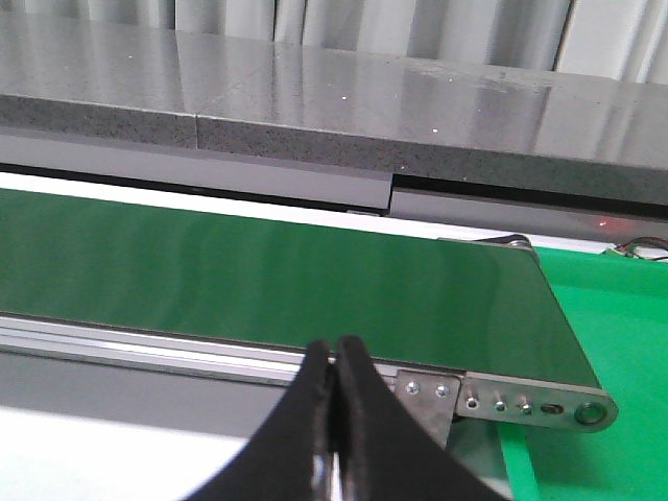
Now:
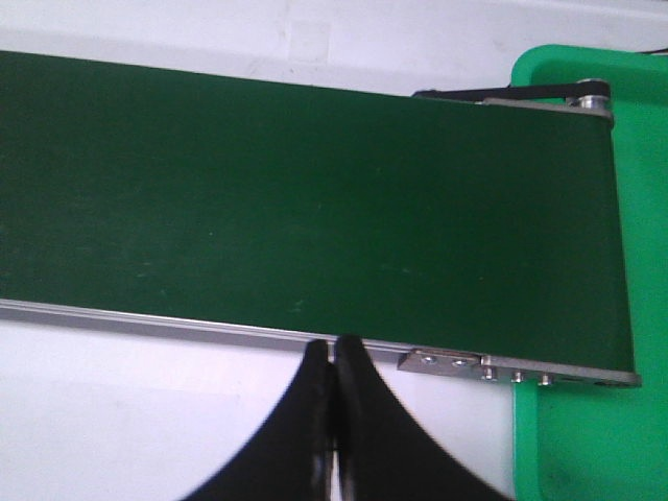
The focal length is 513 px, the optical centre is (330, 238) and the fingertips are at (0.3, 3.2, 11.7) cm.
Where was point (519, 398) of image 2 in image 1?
[511, 457]
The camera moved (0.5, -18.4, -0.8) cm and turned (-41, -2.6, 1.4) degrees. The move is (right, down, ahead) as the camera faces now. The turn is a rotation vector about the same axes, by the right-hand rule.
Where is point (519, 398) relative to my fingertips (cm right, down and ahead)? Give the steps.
Same point in image 1: (511, 457)
Lens distortion: small
With the camera's turn undone = (511, 457) rotated by (41, 2.6, -1.4) degrees = (533, 68)
Shift in y = 68 - 398 = -330 px
Pixels from centre = 68 - 238 = -170 px
Depth = (focal length * move down - pixels from centre * move ahead) / shift = (513 * (-18.4) - (-170) * (-0.8)) / (-330) = (-9439.2 - 136) / (-330) = -9575.2 / (-330) = 29.0 cm
Right of the camera: about 10.6 cm
Down from the camera: about 8.9 cm
From the fingertips = (right, down, depth) - fingertips = (10.6, 8.9, 29.0) - (0.3, 3.2, 11.7) = (10.3, 5.7, 17.3) cm
If I closed now, would that point be between the fingertips? no
